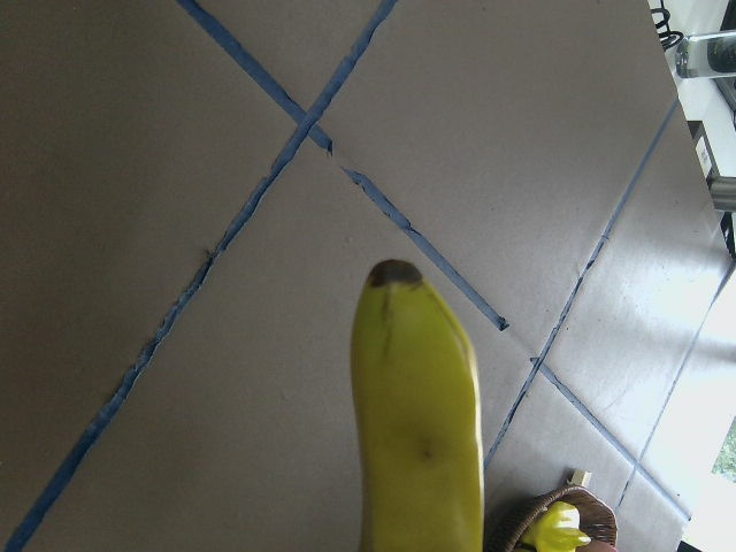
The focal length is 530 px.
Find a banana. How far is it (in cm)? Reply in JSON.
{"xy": [412, 355], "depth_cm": 14.4}
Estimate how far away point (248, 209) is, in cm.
34.6
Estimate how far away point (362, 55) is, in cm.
37.6
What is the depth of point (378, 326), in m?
0.15
